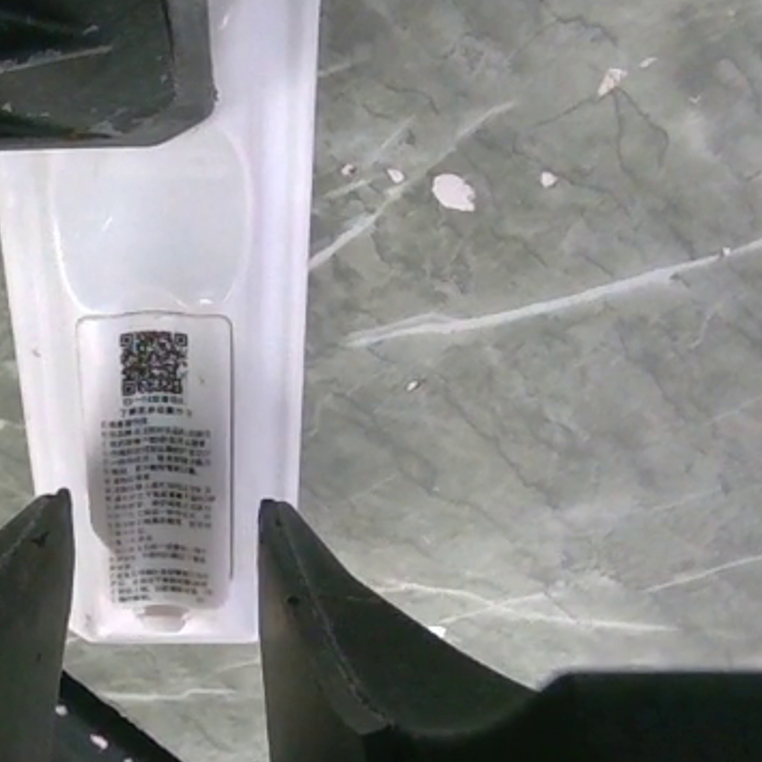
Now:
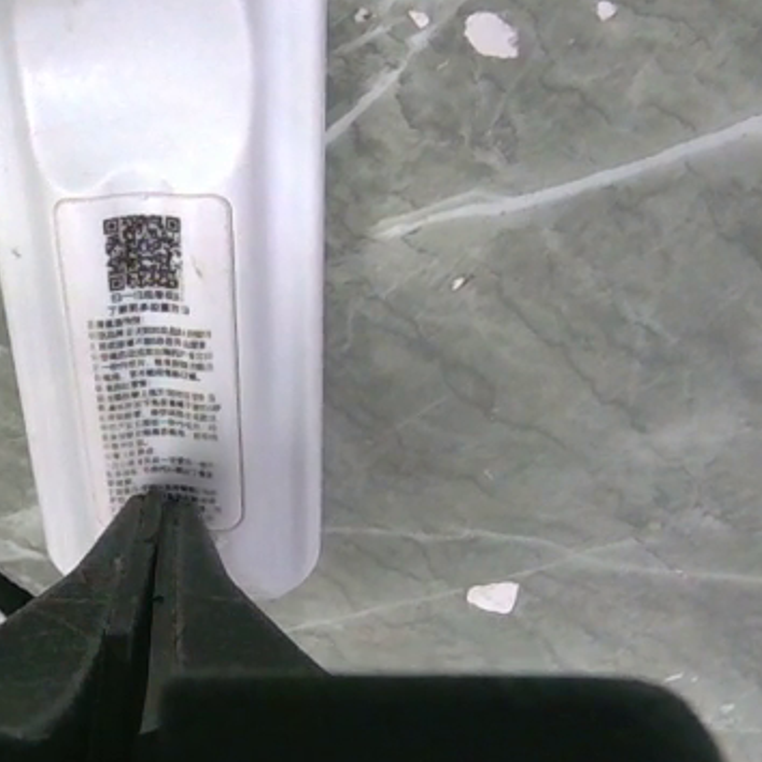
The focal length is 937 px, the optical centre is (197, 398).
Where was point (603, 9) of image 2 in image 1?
[546, 179]
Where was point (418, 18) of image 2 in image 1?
[395, 175]
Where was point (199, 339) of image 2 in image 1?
[199, 438]
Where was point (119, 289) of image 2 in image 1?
[130, 394]
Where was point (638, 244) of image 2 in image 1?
[561, 361]
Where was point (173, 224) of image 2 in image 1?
[181, 339]
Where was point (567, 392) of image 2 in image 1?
[496, 475]
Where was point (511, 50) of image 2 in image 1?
[469, 205]
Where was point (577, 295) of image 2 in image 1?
[510, 399]
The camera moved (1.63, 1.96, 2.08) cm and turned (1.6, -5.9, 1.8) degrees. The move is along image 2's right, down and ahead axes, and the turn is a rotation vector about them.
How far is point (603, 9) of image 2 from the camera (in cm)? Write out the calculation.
Same point in image 1: (546, 179)
Lens distortion: small
With the camera's turn undone = (546, 179) rotated by (-1.6, 5.9, -1.8) degrees = (651, 184)
Parallax in y = 184 - 9 = 175 px
Pixels from centre = 184 - 398 = -214 px
Depth = (focal length · move down - pixels from centre · move ahead) / parallax = (937 · 1.96 - (-214) · 2.08) / 175 = (1836.52 - (-445.12)) / 175 = 2281.64 / 175 = 13.0 cm
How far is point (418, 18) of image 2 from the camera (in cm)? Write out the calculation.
Same point in image 1: (395, 175)
Lens distortion: small
With the camera's turn undone = (395, 175) rotated by (-1.6, 5.9, -1.8) degrees = (490, 189)
Parallax in y = 189 - 18 = 171 px
Pixels from centre = 189 - 398 = -209 px
Depth = (focal length · move down - pixels from centre · move ahead) / parallax = (937 · 1.96 - (-209) · 2.08) / 171 = (1836.52 - (-434.72)) / 171 = 2271.24 / 171 = 13.3 cm
